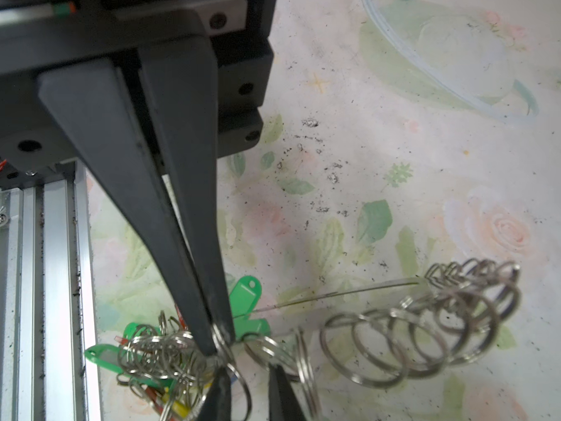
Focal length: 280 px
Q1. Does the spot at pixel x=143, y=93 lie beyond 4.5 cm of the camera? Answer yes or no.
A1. Yes.

